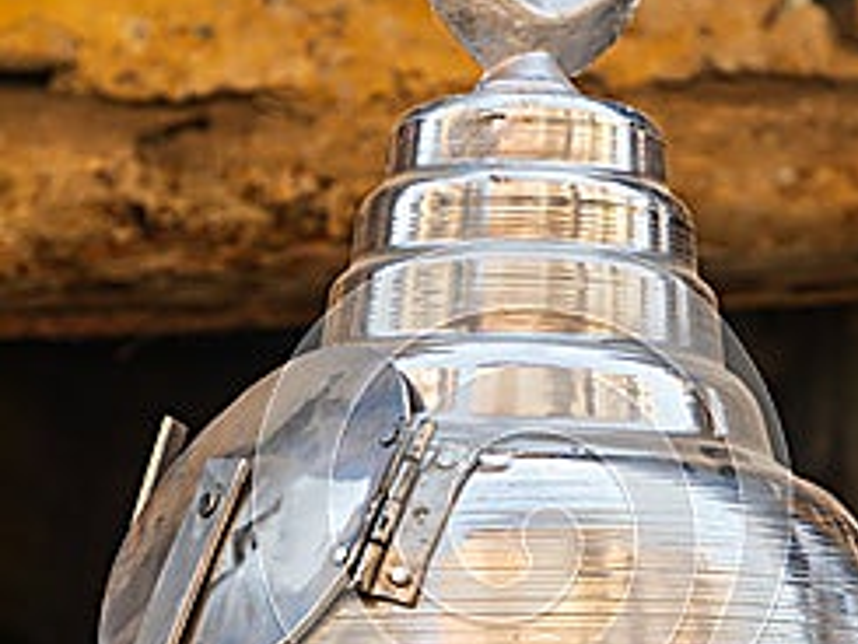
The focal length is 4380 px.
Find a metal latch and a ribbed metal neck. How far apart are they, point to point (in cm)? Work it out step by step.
Metal latch: at (414, 512), depth ≈ 157.8 cm
Ribbed metal neck: at (527, 222), depth ≈ 169.8 cm
Difference across the image ≈ 11.9 cm
Depth difference = 169.8 - 157.8 = 12.0 cm
Straight-line distance = sqrt(difference across the image^2 + depth difference^2) = sqrt(11.9^2 + 12.0^2) = 16.9 cm
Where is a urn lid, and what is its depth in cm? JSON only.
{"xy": [516, 425], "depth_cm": 161.6}
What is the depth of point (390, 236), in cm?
173.4
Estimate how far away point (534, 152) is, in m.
1.713
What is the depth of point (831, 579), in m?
1.652
